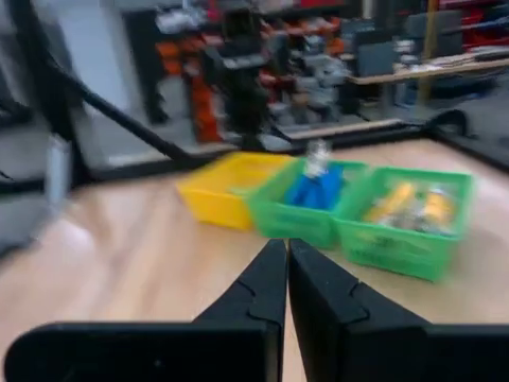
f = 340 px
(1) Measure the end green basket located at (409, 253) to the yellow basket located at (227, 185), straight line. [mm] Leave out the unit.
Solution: 318
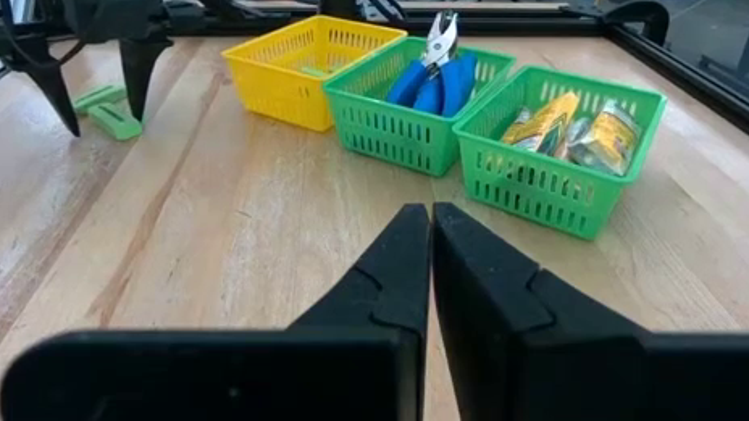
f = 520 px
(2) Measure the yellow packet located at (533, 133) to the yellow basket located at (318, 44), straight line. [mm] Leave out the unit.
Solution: 291
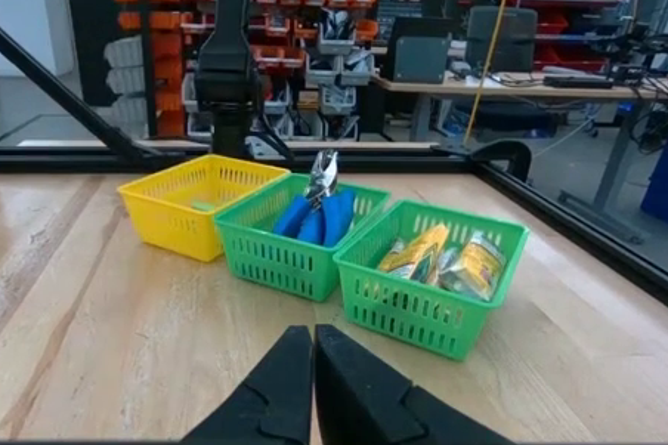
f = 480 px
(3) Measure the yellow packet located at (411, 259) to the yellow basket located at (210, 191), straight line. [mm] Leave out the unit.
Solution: 291
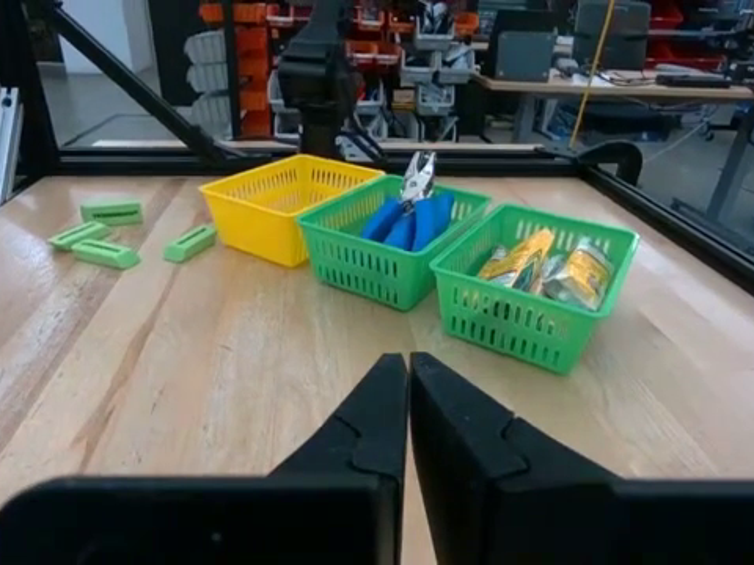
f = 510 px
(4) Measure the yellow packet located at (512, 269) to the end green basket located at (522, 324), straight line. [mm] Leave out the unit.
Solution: 43
